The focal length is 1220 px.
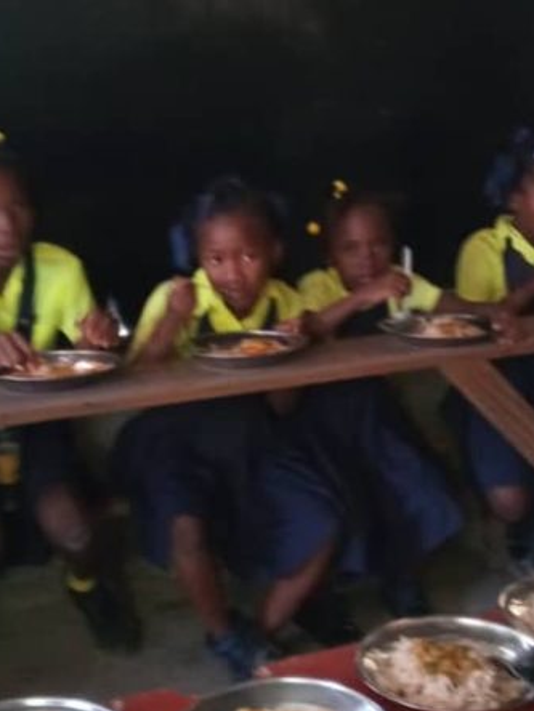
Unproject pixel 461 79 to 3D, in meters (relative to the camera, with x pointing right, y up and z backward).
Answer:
(0.61, 0.88, -3.80)

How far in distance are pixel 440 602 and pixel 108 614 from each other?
0.92 m

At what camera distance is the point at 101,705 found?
1.55m

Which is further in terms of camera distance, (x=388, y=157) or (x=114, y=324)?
(x=388, y=157)

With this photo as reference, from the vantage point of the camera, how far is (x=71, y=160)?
3400mm

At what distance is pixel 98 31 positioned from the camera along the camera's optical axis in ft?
11.0

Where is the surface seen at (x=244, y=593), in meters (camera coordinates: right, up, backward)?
(-0.06, -0.69, -3.57)

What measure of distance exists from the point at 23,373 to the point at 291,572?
3.02 feet

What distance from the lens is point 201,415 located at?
315 cm

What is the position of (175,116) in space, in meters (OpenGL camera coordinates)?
(-0.26, 0.68, -3.48)

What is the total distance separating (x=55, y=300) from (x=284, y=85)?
1.01 metres

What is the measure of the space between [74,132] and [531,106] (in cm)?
150

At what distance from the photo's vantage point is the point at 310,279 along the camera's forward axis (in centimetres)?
330

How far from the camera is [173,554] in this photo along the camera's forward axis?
9.95 feet

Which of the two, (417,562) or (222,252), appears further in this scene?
(417,562)

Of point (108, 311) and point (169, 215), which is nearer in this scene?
point (108, 311)

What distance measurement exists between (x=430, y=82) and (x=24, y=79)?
49.3 inches

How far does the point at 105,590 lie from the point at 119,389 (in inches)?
37.1

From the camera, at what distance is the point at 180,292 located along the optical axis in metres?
2.89

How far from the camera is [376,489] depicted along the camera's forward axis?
3327mm

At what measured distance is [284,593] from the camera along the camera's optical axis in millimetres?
3103
